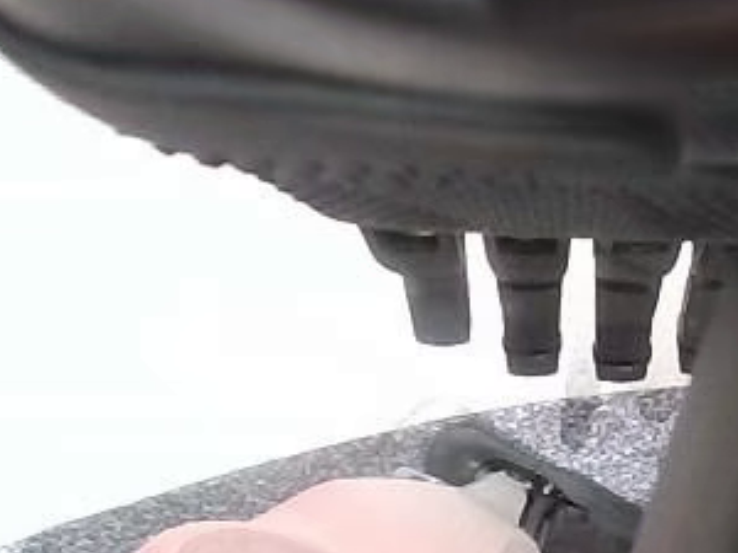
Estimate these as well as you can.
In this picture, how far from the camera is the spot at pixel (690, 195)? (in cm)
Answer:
6.8 cm
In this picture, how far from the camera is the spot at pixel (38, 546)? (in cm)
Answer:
56.2 cm
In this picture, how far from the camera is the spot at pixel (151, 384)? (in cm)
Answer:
56.7 cm
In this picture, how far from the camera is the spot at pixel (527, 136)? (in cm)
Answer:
6.1 cm
